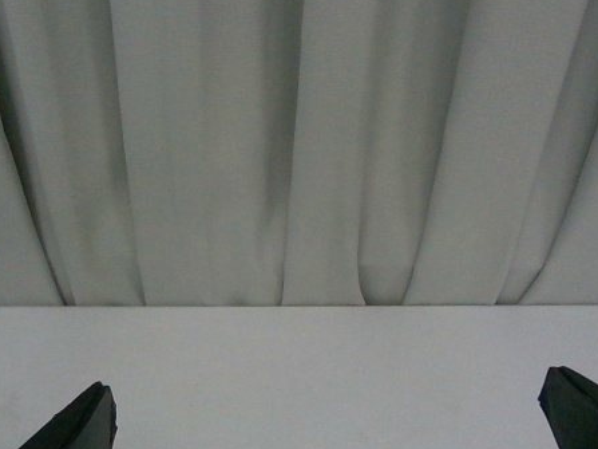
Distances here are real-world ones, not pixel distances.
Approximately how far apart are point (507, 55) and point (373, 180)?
0.138 meters

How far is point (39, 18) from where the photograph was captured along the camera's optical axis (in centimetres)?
38.9

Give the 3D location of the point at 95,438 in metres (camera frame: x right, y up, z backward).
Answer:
(-0.034, -0.036, -0.085)

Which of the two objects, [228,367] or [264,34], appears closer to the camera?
[264,34]

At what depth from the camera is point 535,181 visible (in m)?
0.486

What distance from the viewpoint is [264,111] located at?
44.0 cm

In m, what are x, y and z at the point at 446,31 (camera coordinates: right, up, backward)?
(0.111, 0.146, -0.425)

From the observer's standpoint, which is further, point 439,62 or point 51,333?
point 51,333

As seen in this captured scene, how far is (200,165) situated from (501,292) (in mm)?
338

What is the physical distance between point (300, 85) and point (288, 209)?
12.4 cm

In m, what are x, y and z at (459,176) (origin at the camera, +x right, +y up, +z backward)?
(0.134, 0.040, -0.460)

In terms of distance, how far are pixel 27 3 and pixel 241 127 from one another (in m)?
0.180

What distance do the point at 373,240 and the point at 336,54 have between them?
0.594 ft

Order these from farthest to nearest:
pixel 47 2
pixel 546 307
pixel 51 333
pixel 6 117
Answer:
pixel 546 307 → pixel 51 333 → pixel 6 117 → pixel 47 2

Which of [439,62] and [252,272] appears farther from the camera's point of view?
[252,272]

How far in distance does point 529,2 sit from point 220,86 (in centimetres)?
23.0

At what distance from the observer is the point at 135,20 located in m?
0.390

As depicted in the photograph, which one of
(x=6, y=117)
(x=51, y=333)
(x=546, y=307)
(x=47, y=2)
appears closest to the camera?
(x=47, y=2)

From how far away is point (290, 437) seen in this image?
40.6cm

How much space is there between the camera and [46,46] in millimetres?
400

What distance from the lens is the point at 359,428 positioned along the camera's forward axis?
1.371 feet

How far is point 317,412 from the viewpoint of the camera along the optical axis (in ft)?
1.413

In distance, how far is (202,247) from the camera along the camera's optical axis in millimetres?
504
